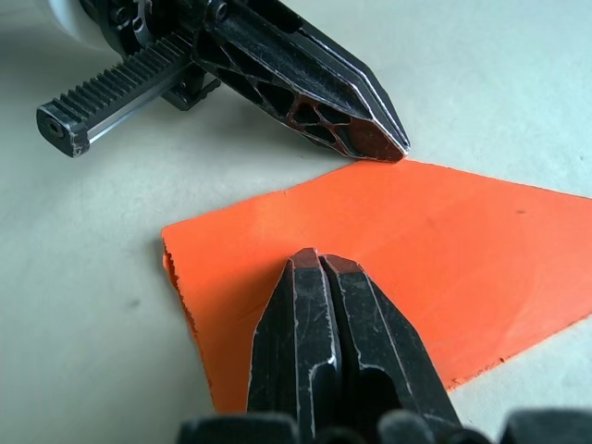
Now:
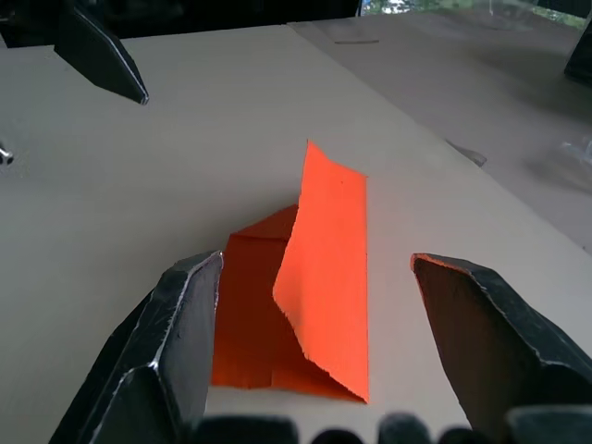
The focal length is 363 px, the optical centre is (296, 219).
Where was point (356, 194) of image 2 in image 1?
out of view
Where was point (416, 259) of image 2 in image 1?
on the gripper
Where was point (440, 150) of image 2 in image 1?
out of view
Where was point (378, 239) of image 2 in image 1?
out of view
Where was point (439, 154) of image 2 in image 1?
out of view
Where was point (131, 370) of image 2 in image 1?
on the gripper
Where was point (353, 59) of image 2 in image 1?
out of view
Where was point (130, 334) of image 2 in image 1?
on the gripper
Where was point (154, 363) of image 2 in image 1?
on the gripper
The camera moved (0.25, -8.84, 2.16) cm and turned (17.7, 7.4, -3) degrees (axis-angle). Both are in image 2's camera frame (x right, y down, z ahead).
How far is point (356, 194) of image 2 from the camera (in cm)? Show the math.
Same point in image 1: out of view, so can't triangulate
Depth by eye ≈ 19.7 cm
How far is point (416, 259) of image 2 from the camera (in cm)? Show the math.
Same point in image 1: it moves with the camera, so can't triangulate
Depth by eye ≈ 11.1 cm
